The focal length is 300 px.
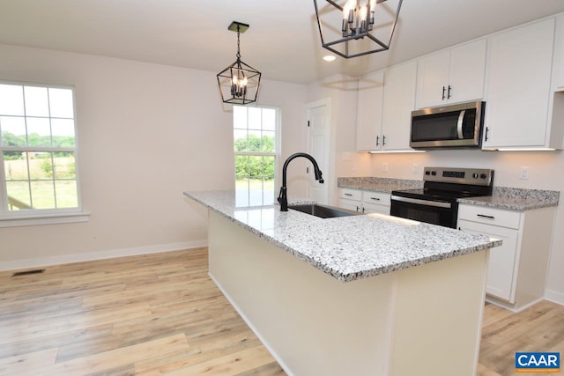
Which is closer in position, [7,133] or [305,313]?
[305,313]

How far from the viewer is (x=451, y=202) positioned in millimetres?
2740

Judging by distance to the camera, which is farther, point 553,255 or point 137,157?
point 137,157

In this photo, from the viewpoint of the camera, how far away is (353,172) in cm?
425

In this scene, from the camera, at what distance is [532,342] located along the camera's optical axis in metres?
2.07

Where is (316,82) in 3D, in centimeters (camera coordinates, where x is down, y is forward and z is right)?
(-156, 441, 51)

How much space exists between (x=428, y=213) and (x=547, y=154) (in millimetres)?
1099

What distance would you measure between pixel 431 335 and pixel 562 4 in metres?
2.60

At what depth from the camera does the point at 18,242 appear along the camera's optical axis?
10.7 feet

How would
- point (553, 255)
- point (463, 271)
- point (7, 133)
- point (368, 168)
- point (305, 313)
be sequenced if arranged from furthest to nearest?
1. point (368, 168)
2. point (7, 133)
3. point (553, 255)
4. point (305, 313)
5. point (463, 271)

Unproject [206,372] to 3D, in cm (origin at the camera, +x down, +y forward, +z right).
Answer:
(109, 177, -44)

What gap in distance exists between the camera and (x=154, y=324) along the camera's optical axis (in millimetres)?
2248

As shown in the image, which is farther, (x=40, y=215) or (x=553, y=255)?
(x=40, y=215)

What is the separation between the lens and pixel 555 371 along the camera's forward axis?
181cm

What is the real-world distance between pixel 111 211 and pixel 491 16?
4.28 metres

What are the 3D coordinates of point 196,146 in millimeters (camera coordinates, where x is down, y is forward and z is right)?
(-555, 4012, -1139)

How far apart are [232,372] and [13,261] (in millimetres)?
3044

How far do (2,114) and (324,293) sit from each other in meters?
3.80

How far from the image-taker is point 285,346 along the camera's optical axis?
180 cm

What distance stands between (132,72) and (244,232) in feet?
8.77

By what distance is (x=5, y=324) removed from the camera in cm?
221

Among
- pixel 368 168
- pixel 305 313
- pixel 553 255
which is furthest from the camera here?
pixel 368 168

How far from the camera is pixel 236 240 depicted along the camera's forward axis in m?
2.39
